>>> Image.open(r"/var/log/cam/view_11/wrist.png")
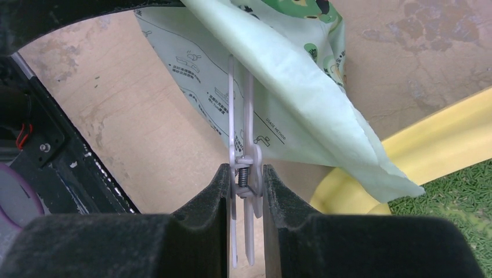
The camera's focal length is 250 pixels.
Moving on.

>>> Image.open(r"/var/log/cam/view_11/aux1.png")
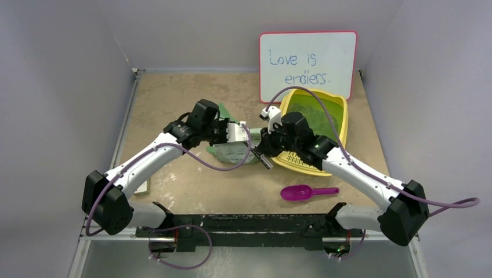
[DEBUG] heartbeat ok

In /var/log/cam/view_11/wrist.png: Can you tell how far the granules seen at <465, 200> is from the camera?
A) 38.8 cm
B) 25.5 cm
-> B)
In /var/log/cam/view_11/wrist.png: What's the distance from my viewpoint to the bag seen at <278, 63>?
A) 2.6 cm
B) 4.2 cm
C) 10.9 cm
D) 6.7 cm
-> C)
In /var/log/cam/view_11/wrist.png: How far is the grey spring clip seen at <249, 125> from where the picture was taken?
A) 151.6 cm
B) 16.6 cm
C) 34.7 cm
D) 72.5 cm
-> B)
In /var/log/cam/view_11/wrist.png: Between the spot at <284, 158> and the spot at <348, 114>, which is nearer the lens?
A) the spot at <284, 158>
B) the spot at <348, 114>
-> B)
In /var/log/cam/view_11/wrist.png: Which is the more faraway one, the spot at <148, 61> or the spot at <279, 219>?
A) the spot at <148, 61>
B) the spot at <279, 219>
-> A)
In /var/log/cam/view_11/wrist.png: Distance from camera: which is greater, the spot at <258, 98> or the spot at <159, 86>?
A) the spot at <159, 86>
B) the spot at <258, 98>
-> A)
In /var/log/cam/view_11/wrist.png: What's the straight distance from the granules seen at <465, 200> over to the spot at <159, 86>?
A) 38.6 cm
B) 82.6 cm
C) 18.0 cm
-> A)
